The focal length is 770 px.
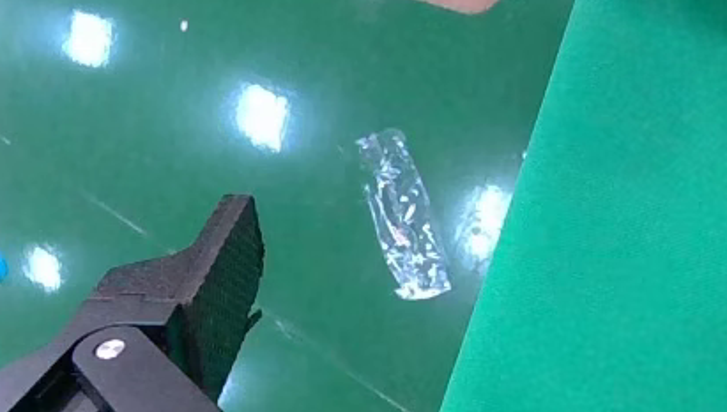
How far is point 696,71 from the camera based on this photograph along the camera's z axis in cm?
26.5

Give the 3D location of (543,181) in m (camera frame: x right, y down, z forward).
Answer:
(0.075, -0.010, 0.312)

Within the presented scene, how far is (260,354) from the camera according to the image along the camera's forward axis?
451 mm

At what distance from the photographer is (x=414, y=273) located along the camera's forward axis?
1.206ft

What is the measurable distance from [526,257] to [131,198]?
0.985 feet

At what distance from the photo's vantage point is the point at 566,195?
305 mm

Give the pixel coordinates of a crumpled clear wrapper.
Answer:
[400,213]

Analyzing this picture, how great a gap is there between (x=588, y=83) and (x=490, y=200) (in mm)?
69

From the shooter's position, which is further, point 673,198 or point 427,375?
point 427,375

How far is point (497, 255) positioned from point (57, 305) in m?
0.393

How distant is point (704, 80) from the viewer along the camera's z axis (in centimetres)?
26.3

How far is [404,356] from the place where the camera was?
376 millimetres

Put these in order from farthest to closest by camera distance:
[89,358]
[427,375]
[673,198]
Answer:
[427,375] > [673,198] > [89,358]

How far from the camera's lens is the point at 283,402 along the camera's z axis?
0.441 meters

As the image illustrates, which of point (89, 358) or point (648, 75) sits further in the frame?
point (648, 75)

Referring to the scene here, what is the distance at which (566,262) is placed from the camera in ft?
1.009

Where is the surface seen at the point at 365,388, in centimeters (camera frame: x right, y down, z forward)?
(0.2, 9.2, 39.7)

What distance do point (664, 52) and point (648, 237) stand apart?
7.0 centimetres
